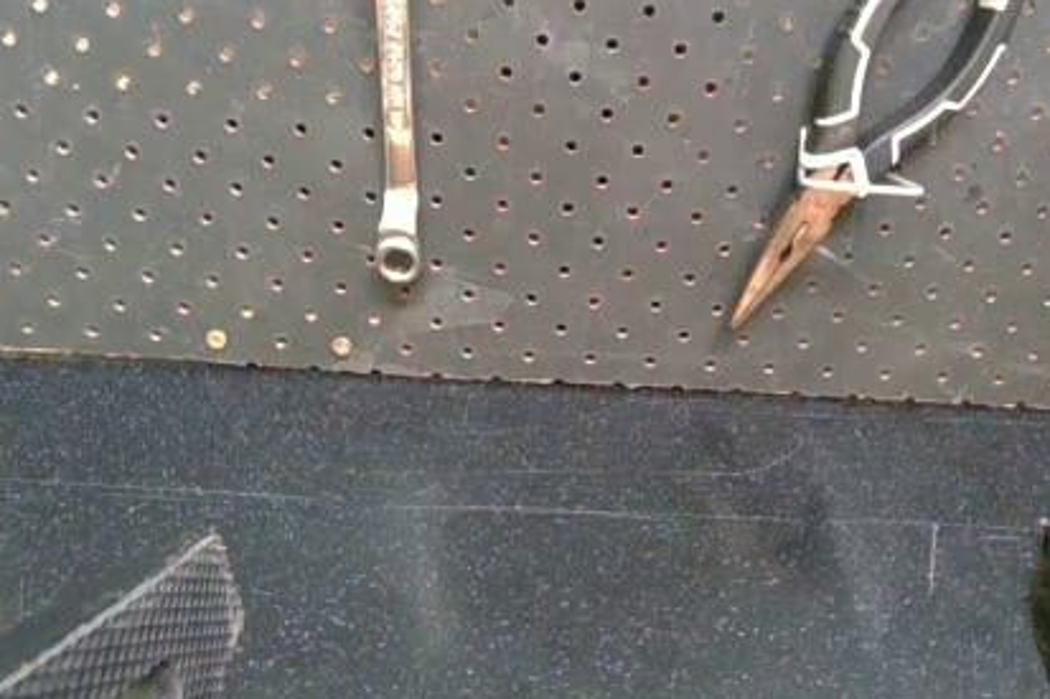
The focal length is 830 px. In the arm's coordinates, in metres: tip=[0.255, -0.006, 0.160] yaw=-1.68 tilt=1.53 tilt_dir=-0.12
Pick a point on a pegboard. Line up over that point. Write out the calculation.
Pegboard: at (102, 153)
Spot straight below the gripper: below the picture
Error right in the picture ≈ -0.207 m
Error up in the picture ≈ 0.220 m
Picture right, in the arm's axes = (cos(yaw), sin(yaw)) = (cos(-1.68), sin(-1.68)) = (-0.109, -0.994)
Picture up, in the arm's axes = (-sin(yaw), cos(yaw)) = (0.994, -0.109)
Move = error right · picture right + error up · picture up = -0.207 · (-0.109, -0.994) + 0.220 · (0.994, -0.109) = (0.241, 0.182) m
New position = tip + move = (0.255, -0.006) + (0.241, 0.182) = (0.496, 0.176) m
Length of the move = √(0.241² + 0.182²) = 0.302 m
Lined up before the move (within 0.02 m)? 0.302 ≥ 0.02, so no
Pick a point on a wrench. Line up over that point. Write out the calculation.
Wrench: at (402, 232)
Spot straight below the gripper: below the picture
Error right in the picture ≈ -0.088 m
Error up in the picture ≈ 0.217 m
Picture right, in the arm's axes = (cos(yaw), sin(yaw)) = (cos(-1.68), sin(-1.68)) = (-0.109, -0.994)
Picture up, in the arm's axes = (-sin(yaw), cos(yaw)) = (0.994, -0.109)
Move = error right · picture right + error up · picture up = -0.088 · (-0.109, -0.994) + 0.217 · (0.994, -0.109) = (0.225, 0.064) m
New position = tip + move = (0.255, -0.006) + (0.225, 0.064) = (0.480, 0.058) m
Length of the move = √(0.225² + 0.064²) = 0.234 m
Lined up before the move (within 0.02 m)? 0.234 ≥ 0.02, so no
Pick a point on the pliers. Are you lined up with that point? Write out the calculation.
Pliers: at (852, 156)
Spot straight below the gripper: below the picture
Error right in the picture ≈ 0.079 m
Error up in the picture ≈ 0.232 m
Picture right, in the arm's axes = (cos(yaw), sin(yaw)) = (cos(-1.68), sin(-1.68)) = (-0.109, -0.994)
Picture up, in the arm's axes = (-sin(yaw), cos(yaw)) = (0.994, -0.109)
Move = error right · picture right + error up · picture up = 0.079 · (-0.109, -0.994) + 0.232 · (0.994, -0.109) = (0.222, -0.104) m
New position = tip + move = (0.255, -0.006) + (0.222, -0.104) = (0.477, -0.110) m
Length of the move = √(0.222² + (-0.104)²) = 0.245 m
Lined up (within 0.02 m)? 0.245 ≥ 0.02, so no
